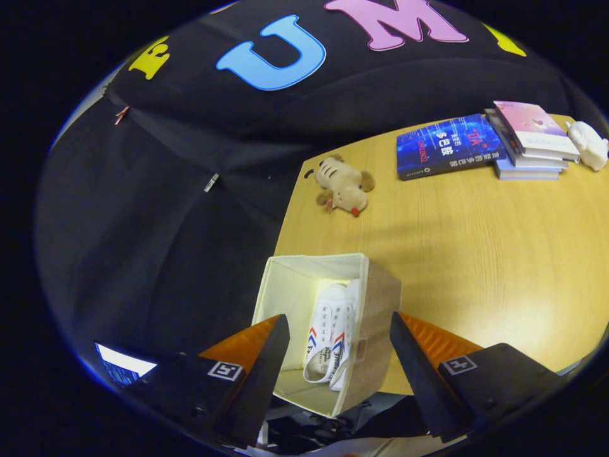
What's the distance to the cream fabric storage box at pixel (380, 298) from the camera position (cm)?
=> I'd estimate 26.0 cm.
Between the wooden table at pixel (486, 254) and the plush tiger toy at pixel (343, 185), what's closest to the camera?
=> It's the wooden table.
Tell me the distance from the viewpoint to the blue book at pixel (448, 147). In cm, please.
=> That's 35.4 cm.
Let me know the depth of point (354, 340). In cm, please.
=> 20.0 cm, roughly.
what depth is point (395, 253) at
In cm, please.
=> It's roughly 39.3 cm from the lens.
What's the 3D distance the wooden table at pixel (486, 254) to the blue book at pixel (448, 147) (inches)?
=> About 11.2 in apart.
